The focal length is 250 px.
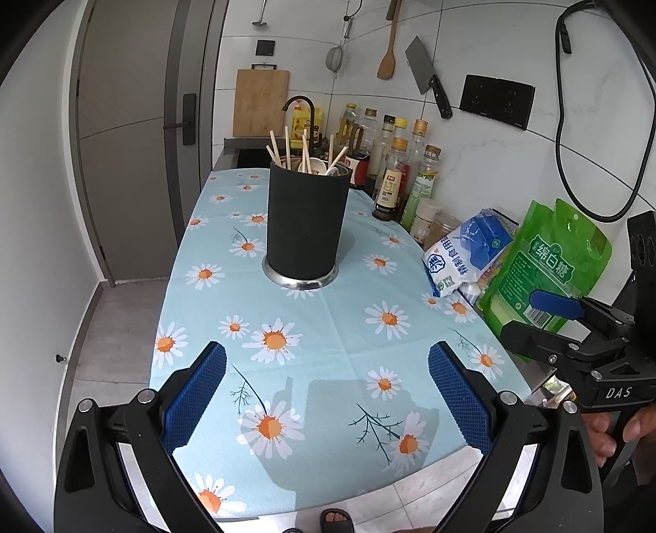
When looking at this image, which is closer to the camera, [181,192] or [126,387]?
[126,387]

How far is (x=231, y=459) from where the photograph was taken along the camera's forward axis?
0.167m

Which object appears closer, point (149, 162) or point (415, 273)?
point (415, 273)

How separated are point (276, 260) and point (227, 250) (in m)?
0.114

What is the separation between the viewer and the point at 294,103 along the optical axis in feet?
3.452

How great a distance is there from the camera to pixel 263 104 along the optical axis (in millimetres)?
1011

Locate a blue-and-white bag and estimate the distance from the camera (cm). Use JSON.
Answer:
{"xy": [468, 256], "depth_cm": 39.1}

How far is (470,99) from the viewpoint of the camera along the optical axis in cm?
36.4

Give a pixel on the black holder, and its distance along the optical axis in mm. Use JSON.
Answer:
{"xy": [306, 224], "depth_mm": 306}

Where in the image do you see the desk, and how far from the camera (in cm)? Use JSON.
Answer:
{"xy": [328, 328], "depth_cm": 31.1}

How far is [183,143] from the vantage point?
3.357ft

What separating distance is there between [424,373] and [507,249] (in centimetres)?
23.2

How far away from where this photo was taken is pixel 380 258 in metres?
0.453

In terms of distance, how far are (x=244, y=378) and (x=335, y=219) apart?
0.722 feet

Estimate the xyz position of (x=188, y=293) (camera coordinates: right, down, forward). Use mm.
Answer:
(-196, 27, 315)

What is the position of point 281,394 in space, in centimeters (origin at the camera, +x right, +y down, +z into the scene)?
(-4.8, 12.0, 23.1)

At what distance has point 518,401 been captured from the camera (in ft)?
0.200

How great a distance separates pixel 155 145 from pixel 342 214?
1.276m

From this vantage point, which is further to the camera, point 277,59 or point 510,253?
point 277,59

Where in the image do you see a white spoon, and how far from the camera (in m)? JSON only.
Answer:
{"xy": [314, 165], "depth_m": 0.352}

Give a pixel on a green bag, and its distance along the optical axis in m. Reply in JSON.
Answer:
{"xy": [545, 267], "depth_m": 0.264}

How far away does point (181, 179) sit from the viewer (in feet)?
3.759
